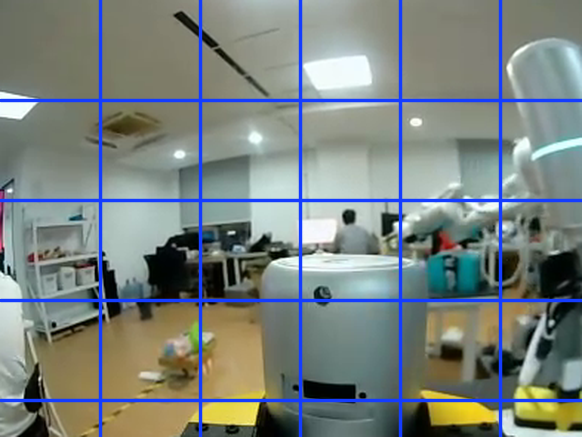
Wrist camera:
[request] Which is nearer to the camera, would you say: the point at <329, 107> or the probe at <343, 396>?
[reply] the probe at <343, 396>
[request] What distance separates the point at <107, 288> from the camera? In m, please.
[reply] 4.21 m
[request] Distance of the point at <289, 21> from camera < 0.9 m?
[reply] no
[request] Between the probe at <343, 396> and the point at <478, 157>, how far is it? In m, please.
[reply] 5.32 m
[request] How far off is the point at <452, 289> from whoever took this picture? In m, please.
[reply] 1.23 m
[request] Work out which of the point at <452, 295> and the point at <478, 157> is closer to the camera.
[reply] the point at <452, 295>
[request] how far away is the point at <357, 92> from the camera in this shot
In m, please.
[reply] 3.41 m
